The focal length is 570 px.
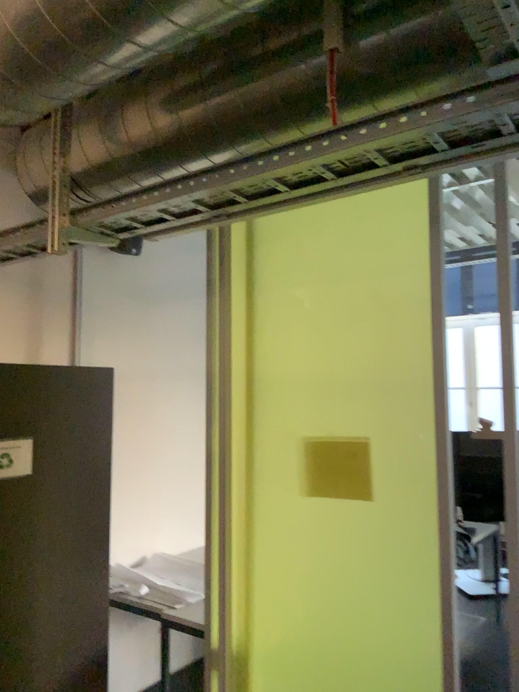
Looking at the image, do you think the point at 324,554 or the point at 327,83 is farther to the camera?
the point at 324,554

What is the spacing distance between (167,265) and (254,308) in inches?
58.0

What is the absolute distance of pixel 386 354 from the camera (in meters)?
2.06

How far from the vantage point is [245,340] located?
2434mm

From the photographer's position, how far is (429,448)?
6.27 ft

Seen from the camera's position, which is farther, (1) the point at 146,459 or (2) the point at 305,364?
(1) the point at 146,459

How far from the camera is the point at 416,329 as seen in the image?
2.00 meters

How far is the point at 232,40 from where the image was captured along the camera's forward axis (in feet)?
5.52

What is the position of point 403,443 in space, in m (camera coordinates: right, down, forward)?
(0.50, 0.36, 1.99)

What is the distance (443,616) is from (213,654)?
3.36 feet

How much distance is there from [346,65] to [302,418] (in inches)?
50.0

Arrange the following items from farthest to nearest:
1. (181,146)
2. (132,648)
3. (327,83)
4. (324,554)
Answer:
1. (132,648)
2. (324,554)
3. (181,146)
4. (327,83)

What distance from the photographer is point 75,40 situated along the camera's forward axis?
50.7 inches

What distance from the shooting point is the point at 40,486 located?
2.32m

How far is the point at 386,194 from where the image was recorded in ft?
6.89

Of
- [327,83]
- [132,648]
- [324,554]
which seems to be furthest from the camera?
[132,648]

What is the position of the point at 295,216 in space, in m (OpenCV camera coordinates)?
(0.15, -0.49, 2.32)

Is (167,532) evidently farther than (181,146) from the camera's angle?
Yes

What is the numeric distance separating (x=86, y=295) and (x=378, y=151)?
2288mm

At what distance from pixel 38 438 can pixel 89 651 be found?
972 millimetres

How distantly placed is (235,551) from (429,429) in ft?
3.28

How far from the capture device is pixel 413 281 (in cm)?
202

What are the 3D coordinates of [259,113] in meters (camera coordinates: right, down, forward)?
(0.00, -0.67, 1.70)
